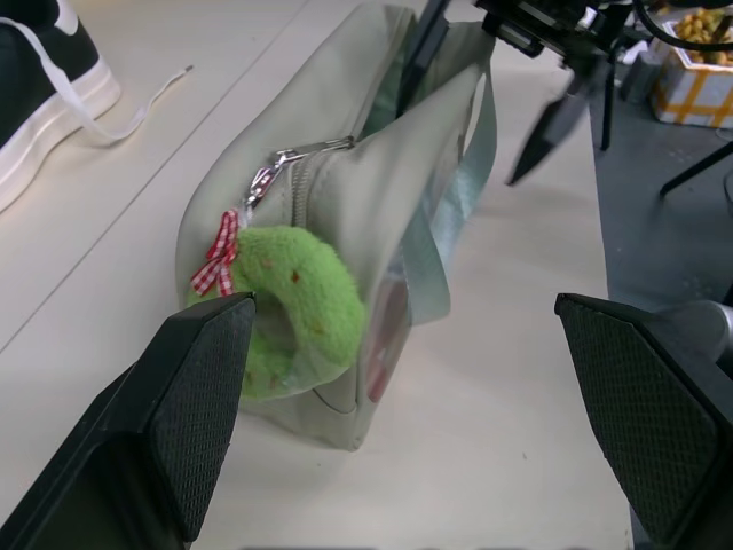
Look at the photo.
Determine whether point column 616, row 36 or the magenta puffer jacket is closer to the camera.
No magenta puffer jacket visible
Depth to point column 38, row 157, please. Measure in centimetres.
38.0
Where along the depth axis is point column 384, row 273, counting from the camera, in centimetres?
14.3
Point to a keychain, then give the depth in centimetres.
column 293, row 305, 12.8 cm
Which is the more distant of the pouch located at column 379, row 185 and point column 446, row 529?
point column 446, row 529
